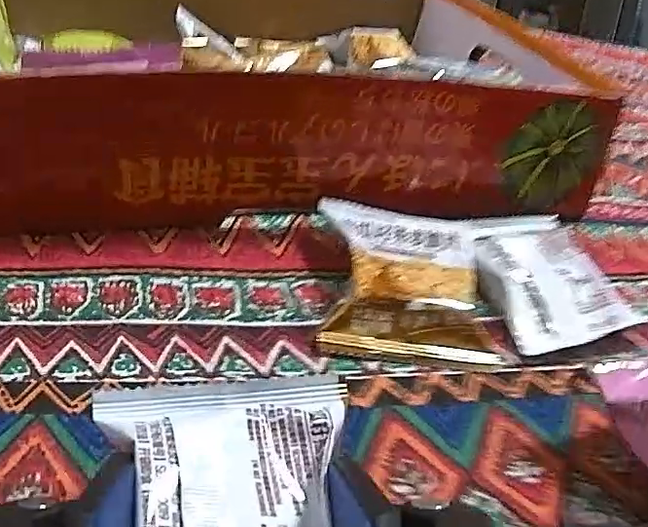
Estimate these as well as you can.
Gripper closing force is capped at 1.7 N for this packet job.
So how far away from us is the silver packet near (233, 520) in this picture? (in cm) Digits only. 13.6
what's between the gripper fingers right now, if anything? A white packet with printed text is between the gripper fingers.
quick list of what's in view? A red box with packets in it, some white and gold packets outside it, a patterned cloth and the gripper fingers.
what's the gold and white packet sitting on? the patterned tablecloth
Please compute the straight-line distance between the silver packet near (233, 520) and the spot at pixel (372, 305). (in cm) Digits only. 12.0
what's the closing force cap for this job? The closing force is capped at 1.7 N.
